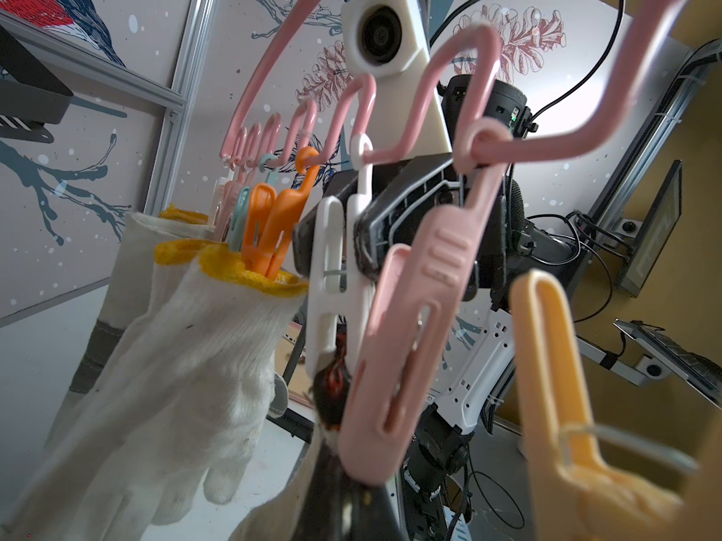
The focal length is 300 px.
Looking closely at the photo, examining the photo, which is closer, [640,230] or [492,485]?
[640,230]

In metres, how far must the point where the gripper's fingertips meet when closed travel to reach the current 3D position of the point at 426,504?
0.547

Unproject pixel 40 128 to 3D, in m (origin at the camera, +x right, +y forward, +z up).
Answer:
(-0.372, 0.323, 0.154)

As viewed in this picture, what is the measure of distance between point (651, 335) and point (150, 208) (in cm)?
112.2

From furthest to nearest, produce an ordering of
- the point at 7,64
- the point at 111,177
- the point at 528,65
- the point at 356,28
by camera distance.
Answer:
the point at 528,65, the point at 111,177, the point at 7,64, the point at 356,28

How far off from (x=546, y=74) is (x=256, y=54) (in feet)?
2.144

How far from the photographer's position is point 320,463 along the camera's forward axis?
7.3 centimetres

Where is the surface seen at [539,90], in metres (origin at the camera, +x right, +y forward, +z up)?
(0.396, 0.702, 0.377)

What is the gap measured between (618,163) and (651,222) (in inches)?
8.99

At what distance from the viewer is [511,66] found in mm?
689

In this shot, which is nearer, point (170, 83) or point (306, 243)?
point (306, 243)

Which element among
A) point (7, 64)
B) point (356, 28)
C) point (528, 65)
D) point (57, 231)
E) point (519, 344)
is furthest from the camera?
point (528, 65)

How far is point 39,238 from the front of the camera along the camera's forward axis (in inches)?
20.68

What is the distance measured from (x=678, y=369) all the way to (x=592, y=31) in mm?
645

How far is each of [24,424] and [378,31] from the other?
22.26 inches

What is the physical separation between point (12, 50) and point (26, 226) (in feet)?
1.038

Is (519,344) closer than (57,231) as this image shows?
Yes

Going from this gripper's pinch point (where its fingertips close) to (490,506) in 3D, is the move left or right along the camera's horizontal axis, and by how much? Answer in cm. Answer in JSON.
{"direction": "right", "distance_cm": 24.7}

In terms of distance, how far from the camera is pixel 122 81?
507 millimetres

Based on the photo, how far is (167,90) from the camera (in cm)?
61.8

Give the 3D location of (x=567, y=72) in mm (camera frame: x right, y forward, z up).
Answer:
(451, 692, 407)

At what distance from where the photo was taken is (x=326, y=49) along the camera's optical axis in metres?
0.677

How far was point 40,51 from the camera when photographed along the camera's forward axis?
0.371 meters

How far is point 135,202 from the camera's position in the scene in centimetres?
73.8

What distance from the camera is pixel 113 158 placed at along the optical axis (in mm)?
624

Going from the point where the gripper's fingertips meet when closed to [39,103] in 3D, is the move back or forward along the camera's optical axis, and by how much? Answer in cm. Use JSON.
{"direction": "forward", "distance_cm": 19.3}

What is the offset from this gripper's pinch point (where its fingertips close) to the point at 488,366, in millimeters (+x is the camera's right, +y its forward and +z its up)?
(211, 413, -96)
